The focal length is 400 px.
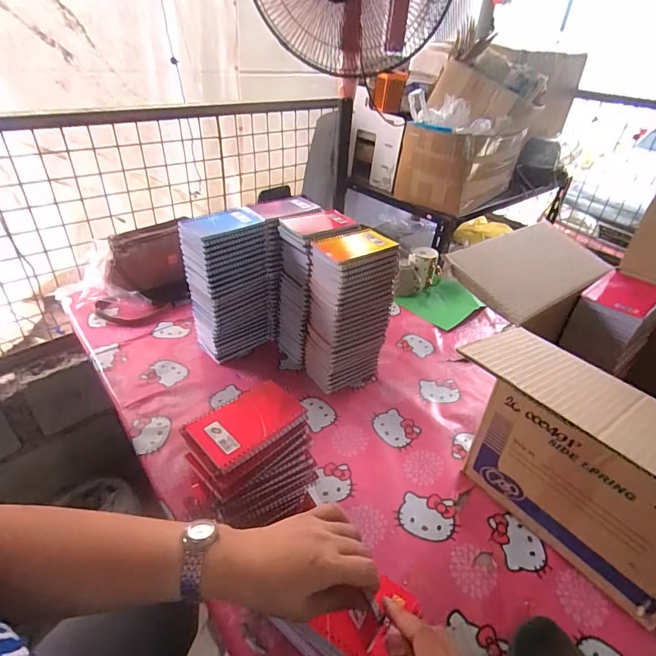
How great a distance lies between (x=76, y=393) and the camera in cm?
111.6

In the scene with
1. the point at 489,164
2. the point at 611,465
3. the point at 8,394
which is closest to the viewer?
the point at 611,465

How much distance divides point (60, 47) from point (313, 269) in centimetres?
154.8

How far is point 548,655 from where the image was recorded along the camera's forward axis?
460mm

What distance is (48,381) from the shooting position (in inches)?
42.53

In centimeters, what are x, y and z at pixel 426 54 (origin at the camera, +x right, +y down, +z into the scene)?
(31.8, -88.7, 131.0)

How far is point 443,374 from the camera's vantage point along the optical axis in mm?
858

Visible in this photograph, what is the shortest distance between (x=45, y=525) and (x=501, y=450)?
1.785ft

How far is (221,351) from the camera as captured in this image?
0.849m

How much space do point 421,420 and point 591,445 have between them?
310mm

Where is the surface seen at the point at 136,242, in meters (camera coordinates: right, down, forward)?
(-0.454, -0.202, 0.956)

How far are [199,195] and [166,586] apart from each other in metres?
1.055

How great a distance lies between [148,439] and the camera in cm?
67.6

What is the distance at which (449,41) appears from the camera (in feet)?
4.007

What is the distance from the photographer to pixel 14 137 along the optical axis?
83.0 cm

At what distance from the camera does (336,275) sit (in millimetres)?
663

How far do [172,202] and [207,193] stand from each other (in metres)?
0.114

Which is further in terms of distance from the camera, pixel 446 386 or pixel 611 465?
pixel 446 386

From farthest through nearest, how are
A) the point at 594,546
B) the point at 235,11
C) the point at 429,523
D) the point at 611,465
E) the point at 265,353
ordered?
the point at 235,11 > the point at 265,353 > the point at 429,523 > the point at 594,546 > the point at 611,465

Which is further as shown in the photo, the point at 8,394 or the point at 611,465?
the point at 8,394

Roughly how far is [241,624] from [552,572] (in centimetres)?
41.0

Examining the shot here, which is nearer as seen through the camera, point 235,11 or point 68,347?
point 68,347

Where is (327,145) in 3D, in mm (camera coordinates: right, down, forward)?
(-3, -603, 1335)
